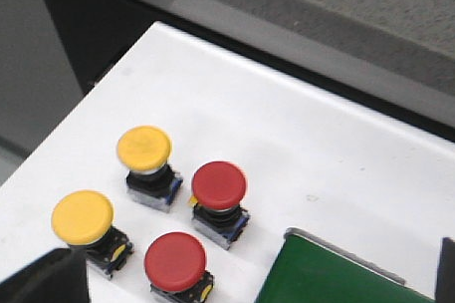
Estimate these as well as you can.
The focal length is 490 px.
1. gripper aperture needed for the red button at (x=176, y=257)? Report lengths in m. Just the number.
0.037
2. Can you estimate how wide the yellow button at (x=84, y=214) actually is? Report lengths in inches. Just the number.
1.5
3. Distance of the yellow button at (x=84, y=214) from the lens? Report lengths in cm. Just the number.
31.8
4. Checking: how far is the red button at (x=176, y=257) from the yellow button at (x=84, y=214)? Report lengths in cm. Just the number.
6.8
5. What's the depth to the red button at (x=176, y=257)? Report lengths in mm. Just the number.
305
